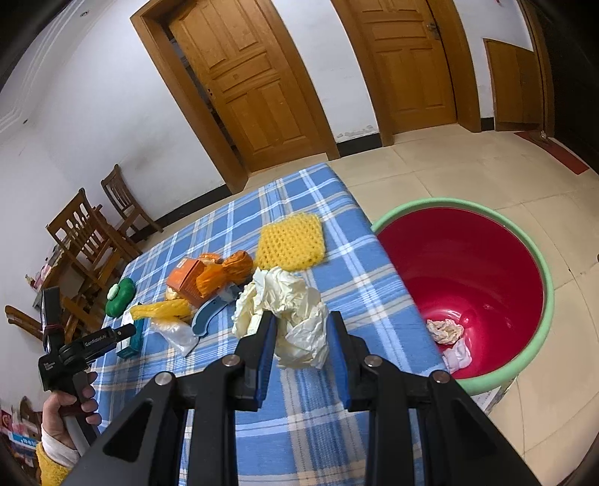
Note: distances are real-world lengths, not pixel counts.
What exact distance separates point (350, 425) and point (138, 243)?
9.839ft

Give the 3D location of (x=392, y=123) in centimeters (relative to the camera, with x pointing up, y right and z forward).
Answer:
(115.9, 78.0, 159.2)

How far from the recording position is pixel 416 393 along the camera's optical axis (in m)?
0.062

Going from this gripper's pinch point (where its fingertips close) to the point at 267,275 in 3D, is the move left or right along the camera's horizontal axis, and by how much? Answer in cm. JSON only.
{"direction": "left", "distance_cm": 2.0}

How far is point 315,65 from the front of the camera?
3.728 feet

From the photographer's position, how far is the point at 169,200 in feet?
6.506

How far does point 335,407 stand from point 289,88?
76.42 inches

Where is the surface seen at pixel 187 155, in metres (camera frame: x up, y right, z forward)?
(0.893, -0.972, 1.655)

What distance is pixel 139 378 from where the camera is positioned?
8.81 inches

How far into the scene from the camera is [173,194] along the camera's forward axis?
193.6cm

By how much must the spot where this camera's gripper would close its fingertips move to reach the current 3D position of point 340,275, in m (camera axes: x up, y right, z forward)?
(0.021, 0.038, 0.090)

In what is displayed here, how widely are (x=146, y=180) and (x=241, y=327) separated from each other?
2350 mm

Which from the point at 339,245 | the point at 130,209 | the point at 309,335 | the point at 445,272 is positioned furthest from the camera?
the point at 130,209

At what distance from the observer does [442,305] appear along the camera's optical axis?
37.9cm

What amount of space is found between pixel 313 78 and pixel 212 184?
4.097 ft

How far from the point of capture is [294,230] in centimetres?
26.8

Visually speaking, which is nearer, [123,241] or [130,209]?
[123,241]

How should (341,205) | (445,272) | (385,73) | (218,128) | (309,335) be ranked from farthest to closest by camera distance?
(218,128) → (385,73) → (445,272) → (341,205) → (309,335)

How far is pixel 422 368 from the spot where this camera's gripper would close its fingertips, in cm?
9.5

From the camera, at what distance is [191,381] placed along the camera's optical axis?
2.67 inches

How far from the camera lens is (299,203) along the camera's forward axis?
33.7cm

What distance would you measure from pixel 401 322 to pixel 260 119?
6.661 ft

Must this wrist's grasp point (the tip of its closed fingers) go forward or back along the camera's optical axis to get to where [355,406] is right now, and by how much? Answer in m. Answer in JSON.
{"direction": "back", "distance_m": 0.065}

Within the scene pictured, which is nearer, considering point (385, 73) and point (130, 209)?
point (385, 73)

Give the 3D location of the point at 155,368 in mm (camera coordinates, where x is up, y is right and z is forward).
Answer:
(-139, -184, 226)

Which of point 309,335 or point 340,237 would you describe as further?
point 340,237

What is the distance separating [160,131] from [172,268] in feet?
5.952
